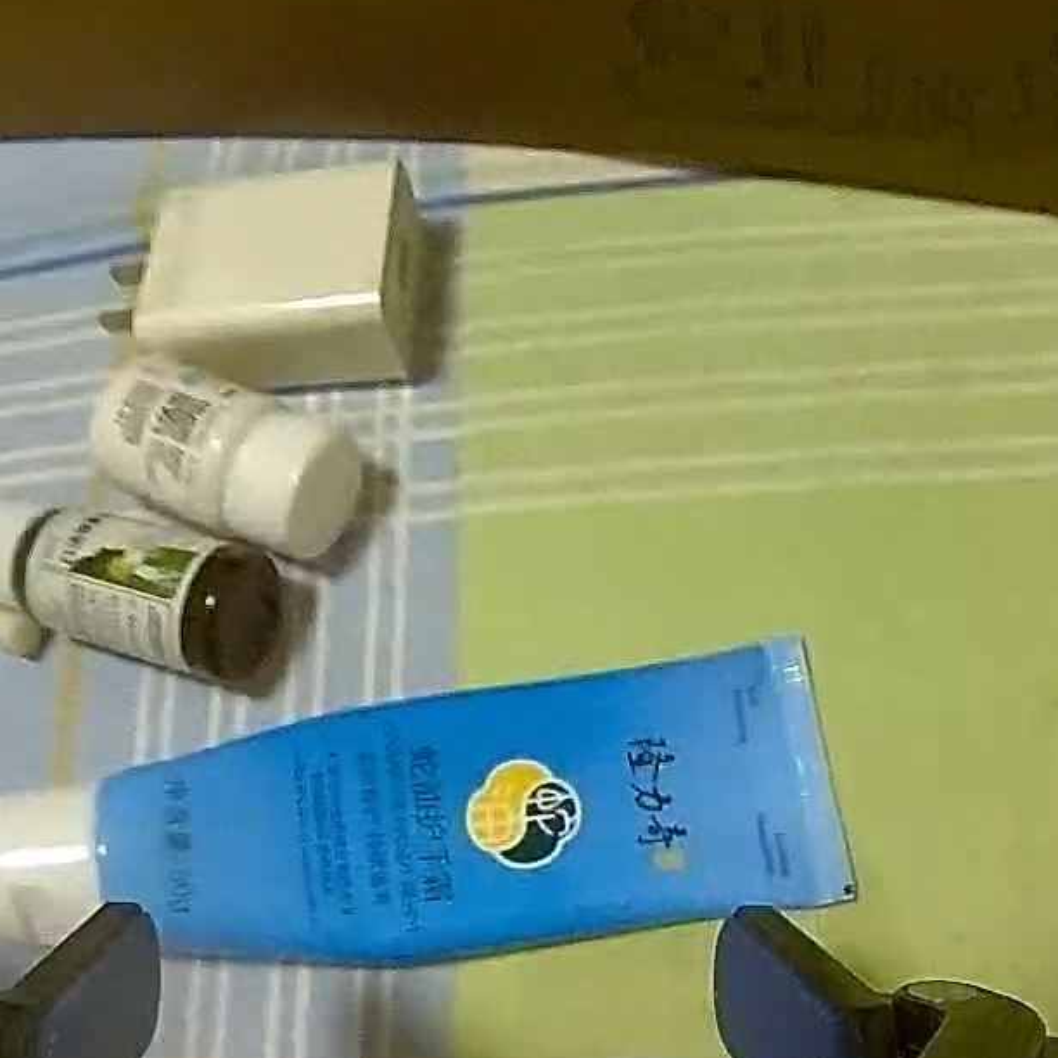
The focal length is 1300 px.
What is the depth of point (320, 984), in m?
0.210
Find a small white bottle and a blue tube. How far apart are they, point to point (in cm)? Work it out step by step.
Small white bottle: at (227, 458), depth ≈ 22.5 cm
Blue tube: at (443, 834), depth ≈ 20.5 cm
Gap in the image plane ≈ 7.3 cm
Depth gap = 22.5 - 20.5 = 2.0 cm
Distance = √(gap in the image plane² + depth gap²) = √(7.3² + 2.0²) = 7.6 cm
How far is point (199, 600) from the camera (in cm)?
21.7
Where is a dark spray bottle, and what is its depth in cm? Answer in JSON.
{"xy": [130, 599], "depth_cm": 22.0}
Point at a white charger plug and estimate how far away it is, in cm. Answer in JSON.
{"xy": [275, 272], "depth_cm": 24.0}
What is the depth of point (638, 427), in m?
0.238
